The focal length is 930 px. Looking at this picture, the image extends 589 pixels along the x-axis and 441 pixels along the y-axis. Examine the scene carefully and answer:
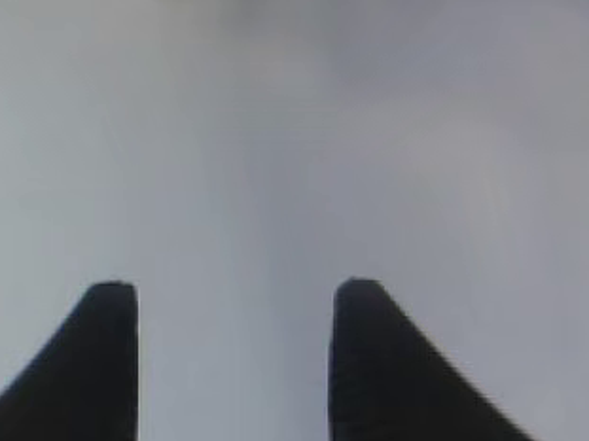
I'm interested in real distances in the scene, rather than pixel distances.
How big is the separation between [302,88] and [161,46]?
0.054 metres

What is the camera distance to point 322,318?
33.7 centimetres

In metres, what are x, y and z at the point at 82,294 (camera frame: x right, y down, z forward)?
(-0.074, 0.026, 0.324)

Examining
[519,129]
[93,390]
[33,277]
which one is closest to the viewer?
[93,390]

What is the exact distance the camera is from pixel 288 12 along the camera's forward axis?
0.340 meters

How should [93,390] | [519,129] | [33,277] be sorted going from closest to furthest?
1. [93,390]
2. [33,277]
3. [519,129]

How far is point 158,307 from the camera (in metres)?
0.328

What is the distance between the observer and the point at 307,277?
13.24 inches

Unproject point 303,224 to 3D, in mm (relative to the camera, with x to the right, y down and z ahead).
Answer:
(3, 1, 337)

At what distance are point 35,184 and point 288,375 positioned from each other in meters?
0.111

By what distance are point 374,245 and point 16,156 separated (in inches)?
5.18

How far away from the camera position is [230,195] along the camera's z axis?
33.4 cm

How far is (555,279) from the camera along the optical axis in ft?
1.146

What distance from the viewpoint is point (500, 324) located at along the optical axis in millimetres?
346

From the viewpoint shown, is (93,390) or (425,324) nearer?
(93,390)

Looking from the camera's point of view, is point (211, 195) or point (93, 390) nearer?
point (93, 390)

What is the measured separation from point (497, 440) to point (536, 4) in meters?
0.295

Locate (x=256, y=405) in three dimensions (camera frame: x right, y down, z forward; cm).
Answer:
(-1.3, 6.3, 33.2)

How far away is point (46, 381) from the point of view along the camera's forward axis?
9.2 centimetres

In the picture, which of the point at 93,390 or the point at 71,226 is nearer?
the point at 93,390

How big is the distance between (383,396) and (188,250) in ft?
0.795

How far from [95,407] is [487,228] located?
0.891ft

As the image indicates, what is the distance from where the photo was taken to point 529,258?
348 millimetres
